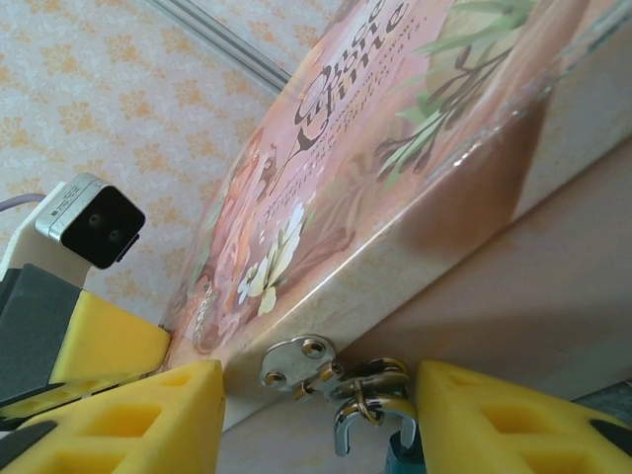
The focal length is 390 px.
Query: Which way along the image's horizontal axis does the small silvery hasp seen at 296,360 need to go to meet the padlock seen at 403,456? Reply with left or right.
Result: right
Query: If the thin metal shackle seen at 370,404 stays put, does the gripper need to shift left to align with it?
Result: nope
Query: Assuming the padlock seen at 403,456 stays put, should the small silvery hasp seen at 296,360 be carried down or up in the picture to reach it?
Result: down
